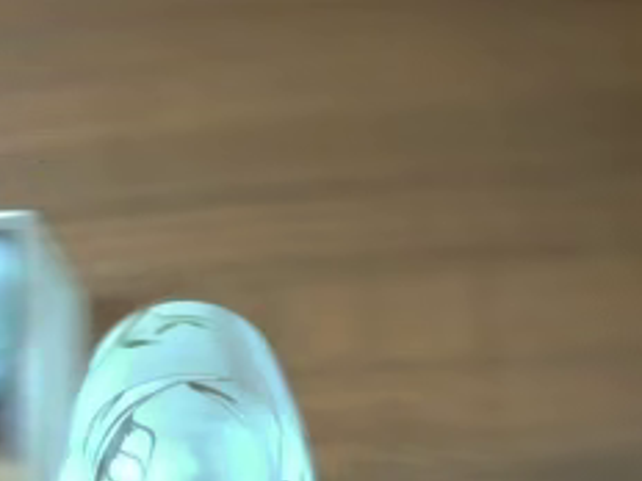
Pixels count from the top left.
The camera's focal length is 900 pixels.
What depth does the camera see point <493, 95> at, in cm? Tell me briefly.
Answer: I'd estimate 53.0 cm.
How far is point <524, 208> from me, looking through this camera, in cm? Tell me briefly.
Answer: It's roughly 49.9 cm from the lens.
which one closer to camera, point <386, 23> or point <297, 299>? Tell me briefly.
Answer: Point <297, 299>.
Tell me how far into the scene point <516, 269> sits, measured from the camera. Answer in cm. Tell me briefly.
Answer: It's roughly 48.4 cm from the lens.
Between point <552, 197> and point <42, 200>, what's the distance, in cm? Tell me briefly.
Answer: Just about 28.1 cm.
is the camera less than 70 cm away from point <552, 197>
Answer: yes
